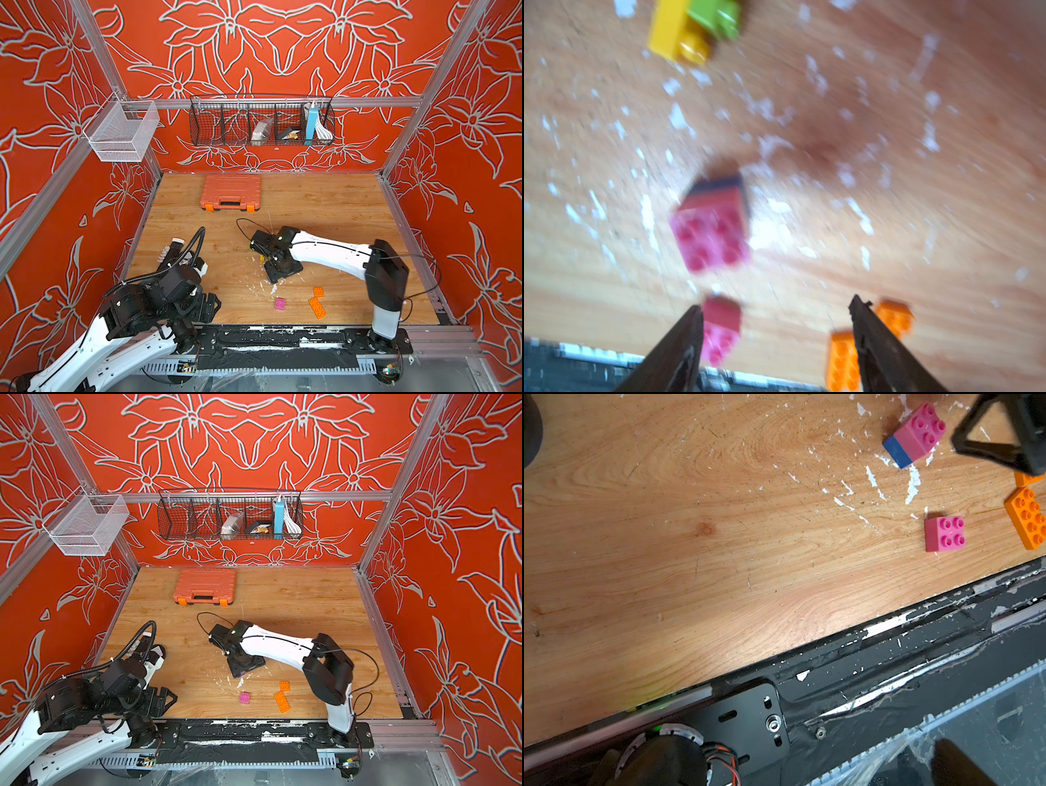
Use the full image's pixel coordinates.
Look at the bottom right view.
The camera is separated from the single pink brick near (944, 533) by 28.5 centimetres.
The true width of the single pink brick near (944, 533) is 3.6 centimetres.
